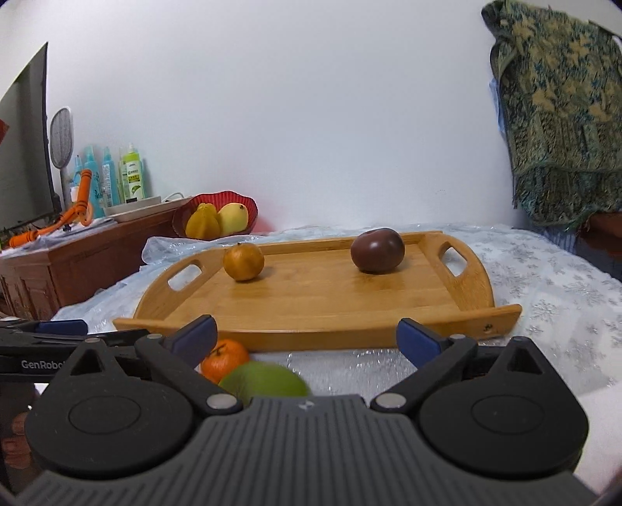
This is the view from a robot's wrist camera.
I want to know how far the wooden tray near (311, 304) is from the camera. 29.0 cm
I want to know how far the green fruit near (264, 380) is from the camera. 14.4 cm
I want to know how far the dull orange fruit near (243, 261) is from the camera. 34.9 cm
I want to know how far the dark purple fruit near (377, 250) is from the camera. 32.3 cm
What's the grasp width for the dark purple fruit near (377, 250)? 6.5 cm
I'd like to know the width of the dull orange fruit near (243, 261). 5.3 cm
